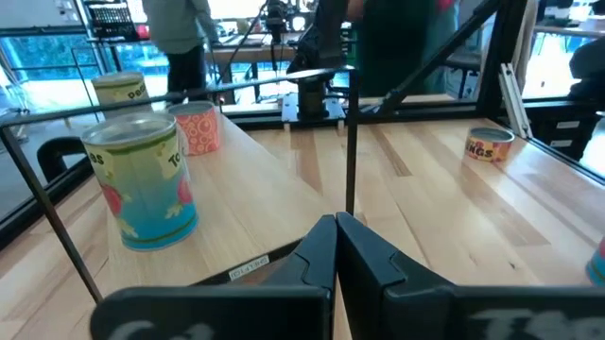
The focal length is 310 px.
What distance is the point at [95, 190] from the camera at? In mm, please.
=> 431 mm
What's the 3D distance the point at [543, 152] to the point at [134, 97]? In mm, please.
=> 622 mm
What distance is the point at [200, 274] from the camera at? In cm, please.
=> 23.2 cm
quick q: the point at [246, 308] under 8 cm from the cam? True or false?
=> True
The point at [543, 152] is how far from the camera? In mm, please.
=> 481 mm
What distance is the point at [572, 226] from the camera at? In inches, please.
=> 12.9 in
